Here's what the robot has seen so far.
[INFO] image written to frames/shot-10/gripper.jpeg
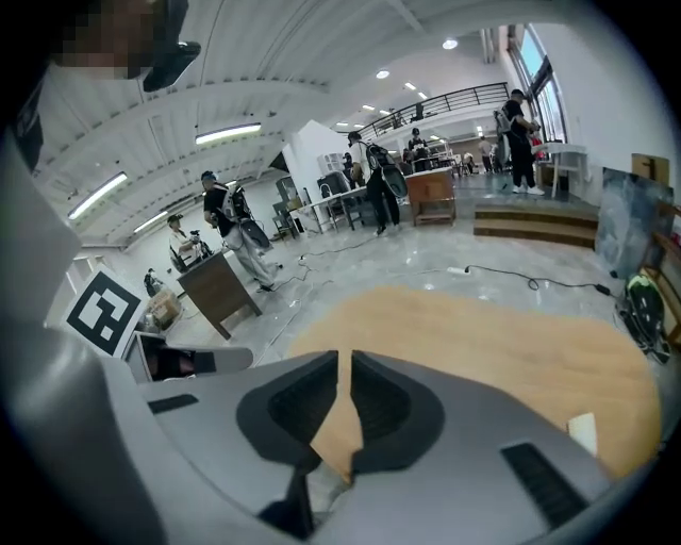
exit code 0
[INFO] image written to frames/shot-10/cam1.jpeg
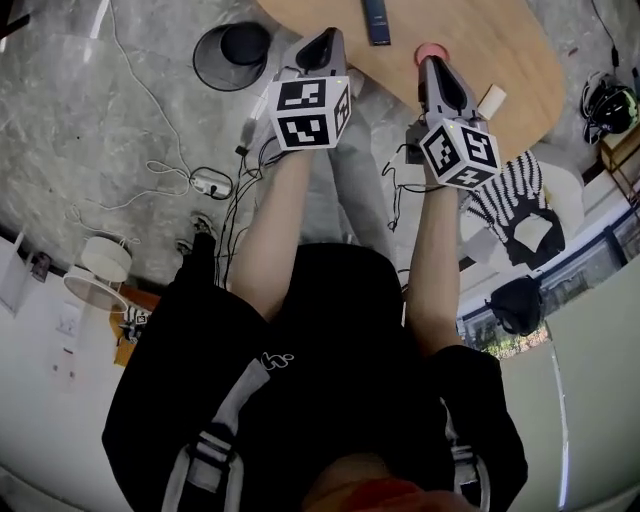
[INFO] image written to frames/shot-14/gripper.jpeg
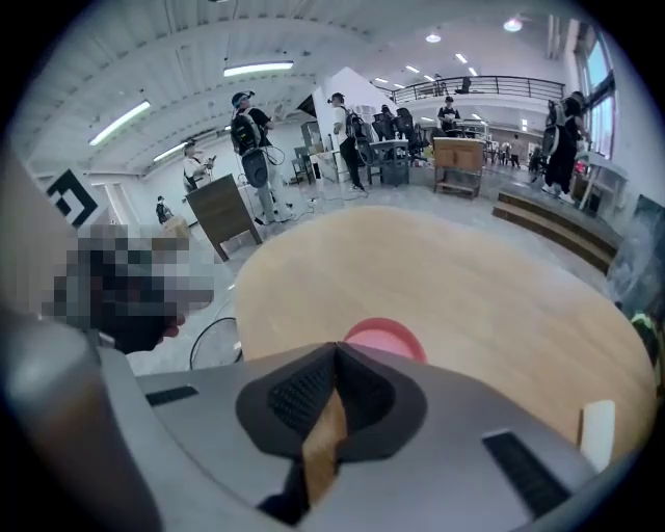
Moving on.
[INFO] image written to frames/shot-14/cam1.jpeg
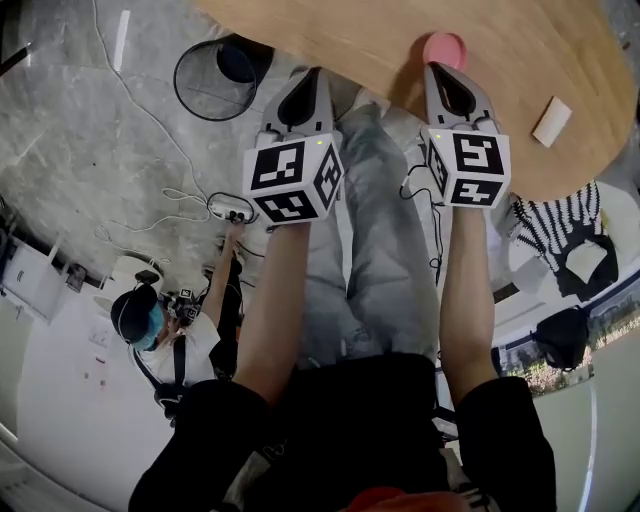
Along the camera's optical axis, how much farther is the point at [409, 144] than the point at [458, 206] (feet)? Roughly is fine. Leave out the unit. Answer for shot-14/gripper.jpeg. 3
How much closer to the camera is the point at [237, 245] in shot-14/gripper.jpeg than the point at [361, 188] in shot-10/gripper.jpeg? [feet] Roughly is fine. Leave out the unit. 3
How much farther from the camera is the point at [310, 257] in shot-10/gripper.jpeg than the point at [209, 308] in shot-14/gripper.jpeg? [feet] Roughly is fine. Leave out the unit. 5
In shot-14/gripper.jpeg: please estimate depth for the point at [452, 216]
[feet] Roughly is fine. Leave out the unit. 4
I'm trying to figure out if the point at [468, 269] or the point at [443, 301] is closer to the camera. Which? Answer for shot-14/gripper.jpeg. point at [443, 301]
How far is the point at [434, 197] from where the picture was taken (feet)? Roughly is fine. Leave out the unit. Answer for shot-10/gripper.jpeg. 6
